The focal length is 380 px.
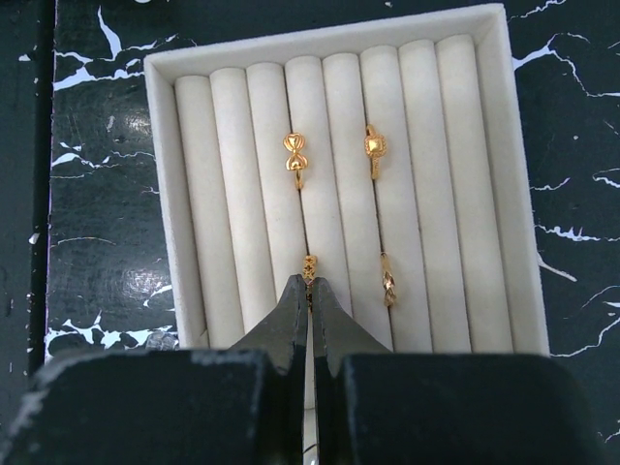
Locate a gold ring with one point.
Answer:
(309,266)

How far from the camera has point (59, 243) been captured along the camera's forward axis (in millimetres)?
169

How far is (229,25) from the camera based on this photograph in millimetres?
166

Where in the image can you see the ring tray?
(164, 194)

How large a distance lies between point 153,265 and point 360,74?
120 mm

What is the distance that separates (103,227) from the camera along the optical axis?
0.168 metres

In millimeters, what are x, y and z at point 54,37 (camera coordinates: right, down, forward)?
(-116, -89, 168)

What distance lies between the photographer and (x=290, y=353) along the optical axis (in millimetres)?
78

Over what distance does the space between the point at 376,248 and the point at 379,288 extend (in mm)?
16

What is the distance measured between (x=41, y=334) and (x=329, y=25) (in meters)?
0.189

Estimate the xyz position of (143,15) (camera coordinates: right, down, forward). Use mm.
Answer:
(-76, -98, 167)

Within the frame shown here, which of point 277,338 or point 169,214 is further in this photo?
point 169,214

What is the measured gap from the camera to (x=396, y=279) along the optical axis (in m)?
0.149

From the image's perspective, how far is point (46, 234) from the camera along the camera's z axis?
169mm

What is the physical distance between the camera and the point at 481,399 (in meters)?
0.032

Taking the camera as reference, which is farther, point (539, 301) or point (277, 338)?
point (539, 301)

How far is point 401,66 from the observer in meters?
0.150

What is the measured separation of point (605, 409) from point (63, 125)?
27.2 centimetres

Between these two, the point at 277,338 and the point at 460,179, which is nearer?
the point at 277,338
